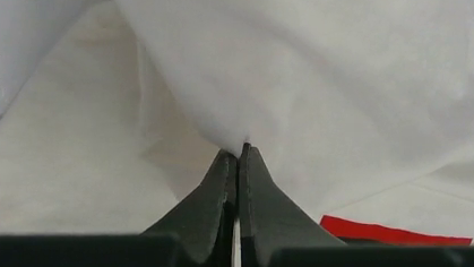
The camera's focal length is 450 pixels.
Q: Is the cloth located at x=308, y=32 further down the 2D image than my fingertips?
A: No.
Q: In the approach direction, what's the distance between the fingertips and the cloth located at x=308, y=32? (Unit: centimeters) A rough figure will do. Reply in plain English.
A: Roughly 7 centimetres.
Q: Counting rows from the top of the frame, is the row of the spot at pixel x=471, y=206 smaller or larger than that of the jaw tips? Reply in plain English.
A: The row number is larger for the spot at pixel x=471, y=206.
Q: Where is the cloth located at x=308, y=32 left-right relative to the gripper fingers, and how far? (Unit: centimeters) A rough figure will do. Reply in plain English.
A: Maybe 3 centimetres to the right.
